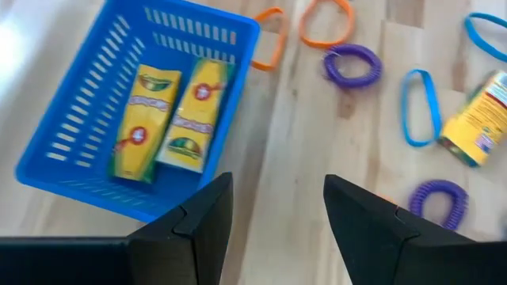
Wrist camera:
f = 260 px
- am I lined up on the purple coil located at x=344, y=50 to within 4 cm
Return a boolean.
- false
- displacement to the yellow pack located at x=152, y=98, fingertip origin, gripper axes
- left by 9.4 cm, up by 2.0 cm, forward by 11.1 cm
- What's the z-distance of the purple coil located at x=344, y=50 from the camera?
- 24.2 cm
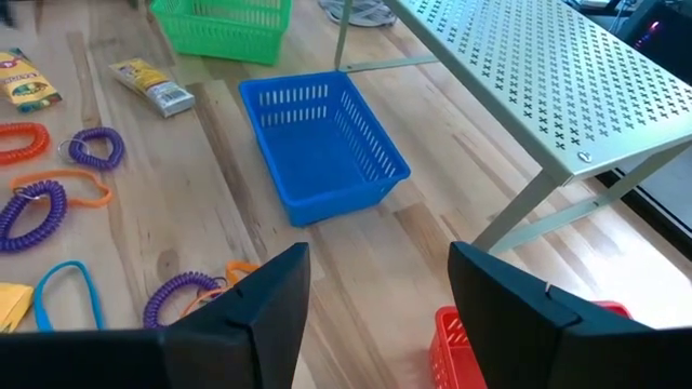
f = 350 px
- am I lined up on the blue basket located at x=337, y=165 to within 3 cm
Return a boolean.
- false
- displacement to the red basket located at x=450, y=362, fingertip origin, gripper axes
- right by 4.9 cm, down by 11.7 cm, forward by 6.9 cm
- What's the z-distance of the blue basket located at x=337, y=165 from the camera?
- 36.6 cm
